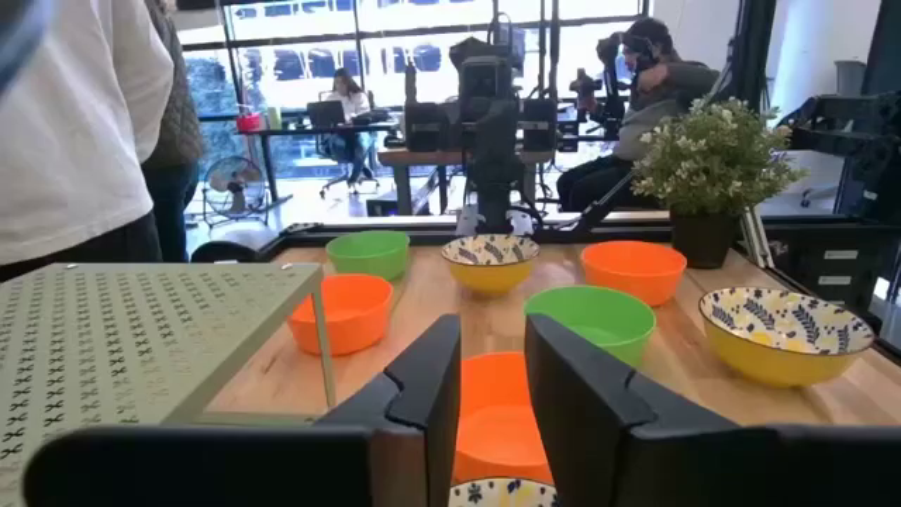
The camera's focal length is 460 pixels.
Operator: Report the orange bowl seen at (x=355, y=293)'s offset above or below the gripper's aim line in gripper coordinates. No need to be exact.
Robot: In gripper coordinates, the vertical correction needed to align with the orange bowl seen at (x=355, y=293) is 17 cm down.
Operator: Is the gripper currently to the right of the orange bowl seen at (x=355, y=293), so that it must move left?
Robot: yes
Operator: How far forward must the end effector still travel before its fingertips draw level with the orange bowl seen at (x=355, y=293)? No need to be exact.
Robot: The orange bowl seen at (x=355, y=293) is 39 cm ahead.
